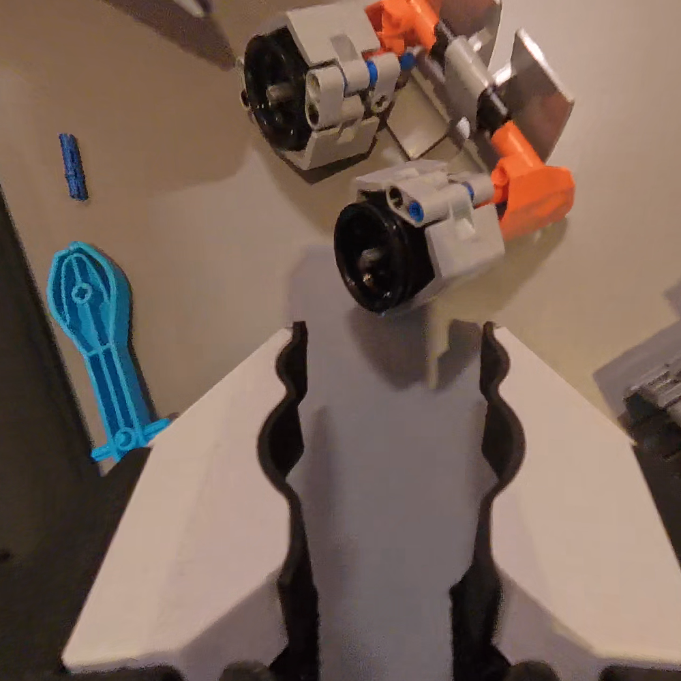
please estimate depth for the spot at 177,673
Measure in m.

I'd say 0.061 m.

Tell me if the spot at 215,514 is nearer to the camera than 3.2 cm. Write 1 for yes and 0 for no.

0

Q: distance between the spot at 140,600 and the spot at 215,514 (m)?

My estimate is 0.015 m.

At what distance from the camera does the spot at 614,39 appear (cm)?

That's 18.2 cm.

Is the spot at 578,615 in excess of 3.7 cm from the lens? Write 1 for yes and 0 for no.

1

